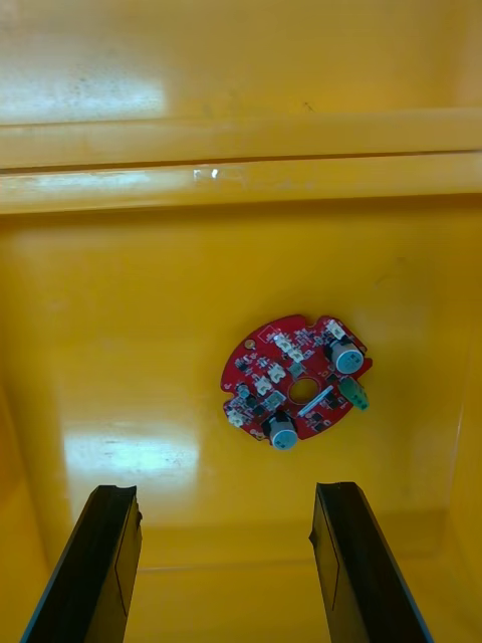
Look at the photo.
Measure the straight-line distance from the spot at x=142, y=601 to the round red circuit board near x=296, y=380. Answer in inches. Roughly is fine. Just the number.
8

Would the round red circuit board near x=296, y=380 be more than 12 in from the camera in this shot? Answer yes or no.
no

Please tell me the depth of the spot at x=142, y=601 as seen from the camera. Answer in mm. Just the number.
283

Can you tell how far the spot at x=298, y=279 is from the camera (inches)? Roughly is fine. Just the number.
9

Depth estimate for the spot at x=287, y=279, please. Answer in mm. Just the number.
231

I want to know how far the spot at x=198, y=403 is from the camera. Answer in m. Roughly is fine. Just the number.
0.25

